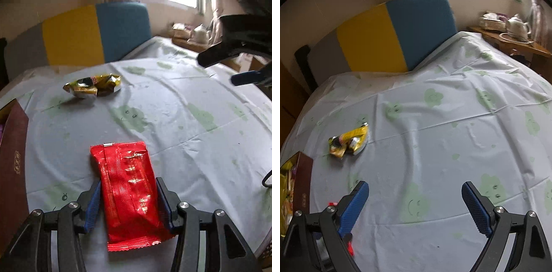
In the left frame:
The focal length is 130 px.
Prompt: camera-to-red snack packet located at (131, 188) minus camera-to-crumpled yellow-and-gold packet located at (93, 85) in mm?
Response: -122 mm

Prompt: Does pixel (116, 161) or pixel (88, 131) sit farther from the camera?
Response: Pixel (88, 131)

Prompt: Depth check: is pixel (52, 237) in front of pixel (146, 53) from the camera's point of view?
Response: Yep

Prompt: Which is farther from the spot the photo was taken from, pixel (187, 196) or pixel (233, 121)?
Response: Pixel (233, 121)

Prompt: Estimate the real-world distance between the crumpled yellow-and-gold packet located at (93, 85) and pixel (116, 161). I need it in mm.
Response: 171 mm

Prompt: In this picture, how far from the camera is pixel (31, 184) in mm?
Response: 117 mm

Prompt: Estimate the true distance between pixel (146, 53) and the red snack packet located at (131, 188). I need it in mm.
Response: 861 mm

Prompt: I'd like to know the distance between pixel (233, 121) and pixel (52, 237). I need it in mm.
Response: 330 mm

